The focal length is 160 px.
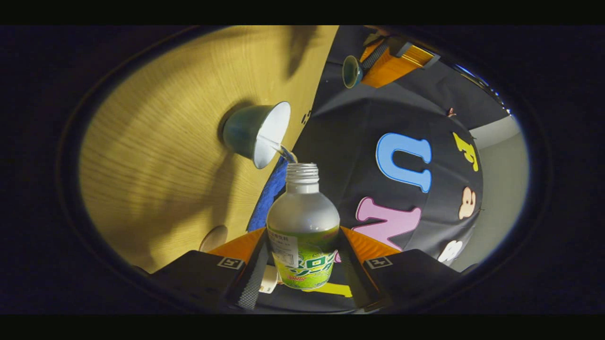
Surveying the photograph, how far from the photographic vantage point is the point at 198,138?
3.72 inches

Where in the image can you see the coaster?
[213,237]

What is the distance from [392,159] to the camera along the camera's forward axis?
510 mm

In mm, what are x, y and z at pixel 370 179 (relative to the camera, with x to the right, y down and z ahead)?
(268, 26, 563)

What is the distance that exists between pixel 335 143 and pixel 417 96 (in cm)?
41.6

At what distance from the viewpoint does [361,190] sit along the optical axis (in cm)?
56.9

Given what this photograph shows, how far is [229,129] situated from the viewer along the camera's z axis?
0.11 metres

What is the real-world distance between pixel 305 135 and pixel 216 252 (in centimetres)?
59.6

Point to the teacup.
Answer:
[257,133]

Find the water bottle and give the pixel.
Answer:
[303, 226]

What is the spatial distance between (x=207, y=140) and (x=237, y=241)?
0.325 ft

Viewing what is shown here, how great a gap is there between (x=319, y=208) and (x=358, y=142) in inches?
20.27

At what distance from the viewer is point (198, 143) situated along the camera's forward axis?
99 mm

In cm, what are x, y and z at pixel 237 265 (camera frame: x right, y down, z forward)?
(-3.8, 6.0, 6.6)

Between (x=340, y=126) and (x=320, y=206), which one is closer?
(x=320, y=206)

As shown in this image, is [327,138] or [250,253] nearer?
[250,253]

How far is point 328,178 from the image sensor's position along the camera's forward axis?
2.043ft

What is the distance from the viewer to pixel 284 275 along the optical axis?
0.379ft

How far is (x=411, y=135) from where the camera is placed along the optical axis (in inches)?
18.16
